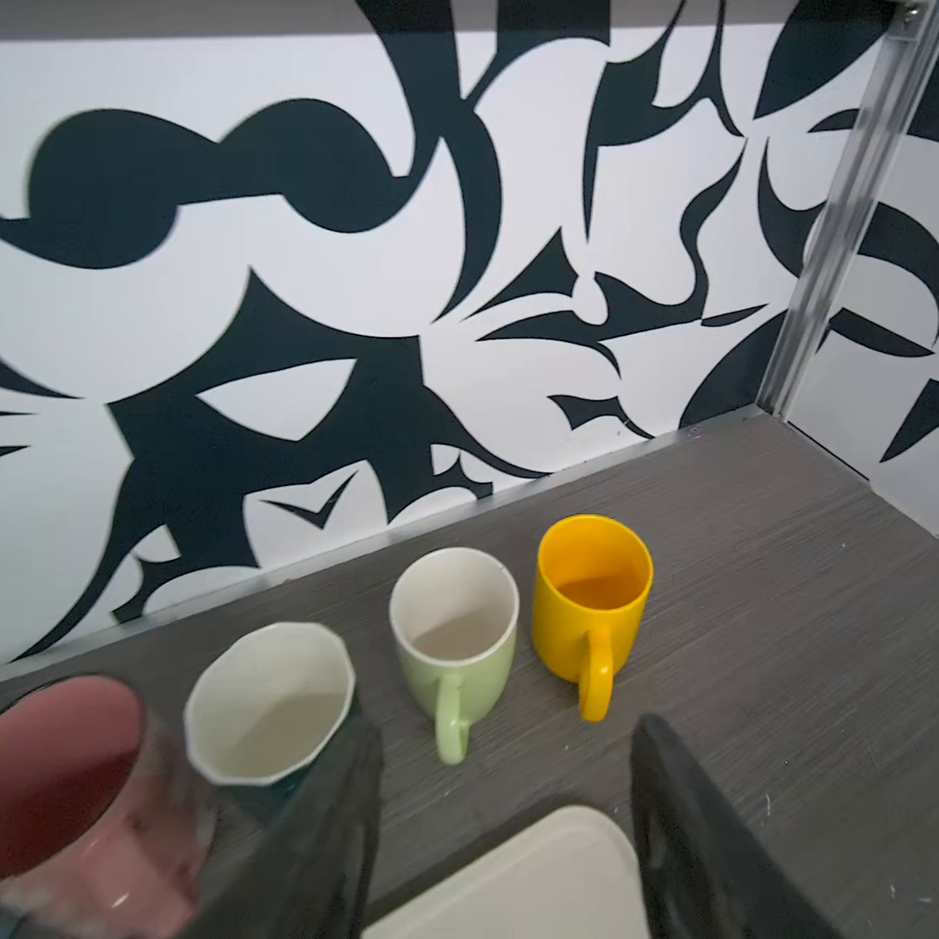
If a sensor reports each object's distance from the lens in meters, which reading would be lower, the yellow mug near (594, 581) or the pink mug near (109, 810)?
The pink mug

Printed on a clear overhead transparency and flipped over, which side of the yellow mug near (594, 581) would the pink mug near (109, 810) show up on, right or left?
Right

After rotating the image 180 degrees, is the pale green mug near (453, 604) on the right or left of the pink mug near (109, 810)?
Left

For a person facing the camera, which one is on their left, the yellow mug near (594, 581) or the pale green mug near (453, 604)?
The yellow mug

